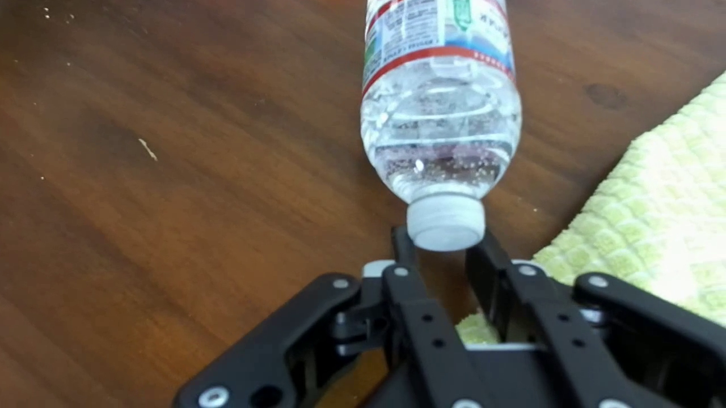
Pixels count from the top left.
How distant is the spot at x=362, y=22 from the spot at x=47, y=280? Measure in mm. Tell me briefly.
They're about 201 millimeters apart.
Work out whether the spot at x=279, y=20 or the spot at x=562, y=305 is the more distant one. Tell me briefly.
The farther one is the spot at x=279, y=20.
Depth comparison between the spot at x=431, y=153 and the spot at x=47, y=280: which is farther? Tell me briefly.
It would be the spot at x=47, y=280.
From the camera, how far is the spot at x=562, y=37? Measure in mm. Tell me briefly.
Close to 247 millimeters.
